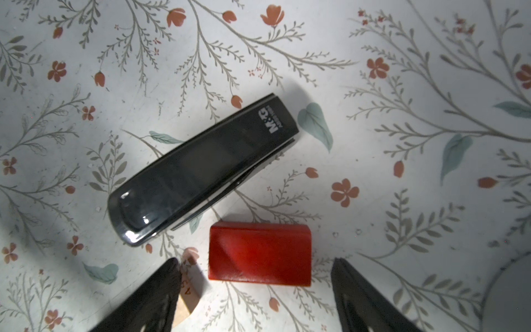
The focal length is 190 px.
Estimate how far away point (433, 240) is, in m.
0.114
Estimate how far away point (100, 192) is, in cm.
13.9
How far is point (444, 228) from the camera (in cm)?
11.4
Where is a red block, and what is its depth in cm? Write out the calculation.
Position in the image: (259, 254)
Edge pixels: (209, 251), (311, 255)
Size in the image = sqrt((311 - 209)^2 + (255 - 251)^2) = 102 px
True size: about 5.9 cm
Depth = focal length * true size / size in the image = 190 * 5.9 / 102 = 11.0 cm
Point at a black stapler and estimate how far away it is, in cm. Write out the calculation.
Position in the image: (200, 173)
Edge pixels: (114, 229), (291, 115)
Size in the image = sqrt((291 - 114)^2 + (229 - 115)^2) = 211 px
True size: about 9.9 cm
Depth = focal length * true size / size in the image = 190 * 9.9 / 211 = 8.9 cm
